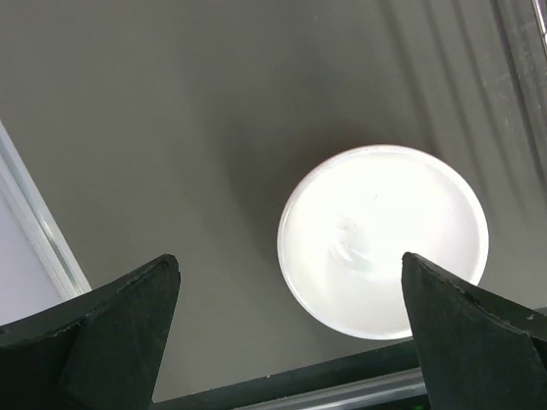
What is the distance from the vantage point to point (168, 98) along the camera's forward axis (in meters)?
0.27

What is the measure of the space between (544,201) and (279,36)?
20.4 centimetres

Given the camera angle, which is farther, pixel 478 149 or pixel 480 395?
pixel 478 149

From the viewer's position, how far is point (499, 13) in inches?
8.76

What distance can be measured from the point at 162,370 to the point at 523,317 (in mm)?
322

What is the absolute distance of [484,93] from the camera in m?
0.23

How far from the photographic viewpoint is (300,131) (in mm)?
263

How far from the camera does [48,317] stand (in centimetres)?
8.8

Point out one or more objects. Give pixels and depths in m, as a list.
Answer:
- white bowl (383, 238): 0.263 m

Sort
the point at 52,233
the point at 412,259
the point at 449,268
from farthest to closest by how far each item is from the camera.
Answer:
the point at 52,233 → the point at 449,268 → the point at 412,259

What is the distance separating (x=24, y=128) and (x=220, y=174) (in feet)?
0.53

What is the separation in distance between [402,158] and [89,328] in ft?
0.61

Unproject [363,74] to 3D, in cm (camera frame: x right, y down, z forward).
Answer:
(5.8, -8.4, 24.5)

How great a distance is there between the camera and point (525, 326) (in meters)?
0.07

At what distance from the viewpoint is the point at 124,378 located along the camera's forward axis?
0.336 feet

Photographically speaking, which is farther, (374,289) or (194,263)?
(194,263)

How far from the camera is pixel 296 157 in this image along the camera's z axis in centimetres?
26.8

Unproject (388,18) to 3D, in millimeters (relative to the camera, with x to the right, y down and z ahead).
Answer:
(71, -115, 235)
